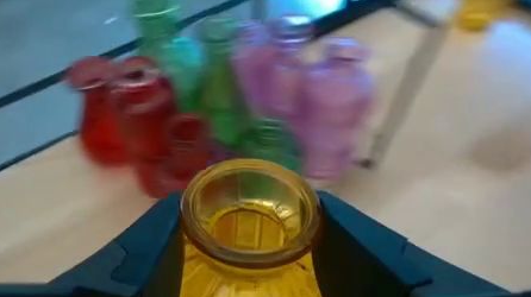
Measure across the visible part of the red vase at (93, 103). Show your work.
Real size ≈ 10.1 cm
Edge pixels: (86, 57), (104, 164)
Size in pixels = √((104 − 86)² + (164 − 57)²) = 109 px
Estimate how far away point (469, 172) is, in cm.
40.6
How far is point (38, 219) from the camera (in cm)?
34.9
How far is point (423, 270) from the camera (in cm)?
6.3
